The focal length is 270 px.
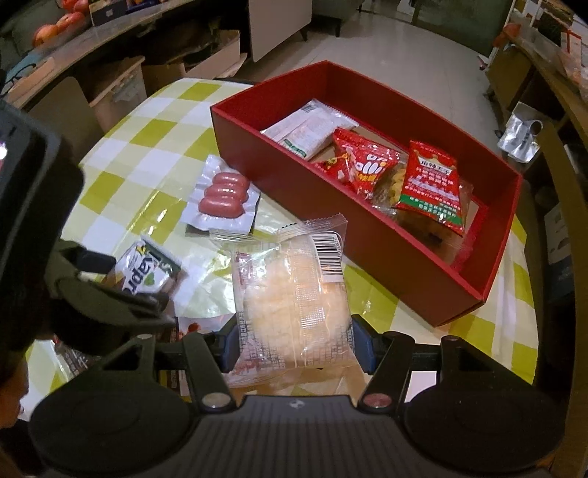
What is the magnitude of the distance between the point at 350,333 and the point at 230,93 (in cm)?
38.9

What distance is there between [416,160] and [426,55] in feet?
4.70

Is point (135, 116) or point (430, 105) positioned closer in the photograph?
point (135, 116)

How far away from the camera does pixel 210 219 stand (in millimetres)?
246

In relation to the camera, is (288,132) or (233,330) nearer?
(233,330)

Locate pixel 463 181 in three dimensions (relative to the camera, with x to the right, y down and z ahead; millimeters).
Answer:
(188, -84, 260)

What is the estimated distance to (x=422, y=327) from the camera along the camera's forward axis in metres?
0.21

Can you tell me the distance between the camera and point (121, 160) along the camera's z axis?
29.5 centimetres

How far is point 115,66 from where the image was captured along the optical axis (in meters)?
0.39

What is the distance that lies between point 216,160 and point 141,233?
0.11m

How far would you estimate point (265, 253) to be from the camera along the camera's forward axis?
0.443 feet

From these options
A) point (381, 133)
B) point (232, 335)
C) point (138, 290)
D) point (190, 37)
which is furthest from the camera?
point (190, 37)

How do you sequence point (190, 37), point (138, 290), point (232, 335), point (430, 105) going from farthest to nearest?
point (430, 105) > point (190, 37) > point (138, 290) > point (232, 335)

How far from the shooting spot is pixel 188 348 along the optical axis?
0.263 feet

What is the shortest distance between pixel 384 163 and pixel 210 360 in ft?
0.83

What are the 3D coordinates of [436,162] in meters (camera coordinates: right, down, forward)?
(0.146, -0.097, 0.246)

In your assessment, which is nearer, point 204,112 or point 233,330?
point 233,330

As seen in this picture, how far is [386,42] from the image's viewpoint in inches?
43.52

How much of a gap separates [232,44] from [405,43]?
1.17 metres

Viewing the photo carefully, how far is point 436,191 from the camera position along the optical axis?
217 millimetres

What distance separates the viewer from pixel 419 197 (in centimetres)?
21.0

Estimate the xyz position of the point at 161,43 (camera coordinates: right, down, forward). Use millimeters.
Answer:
(-343, -543, 476)

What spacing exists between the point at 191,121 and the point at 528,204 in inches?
28.23
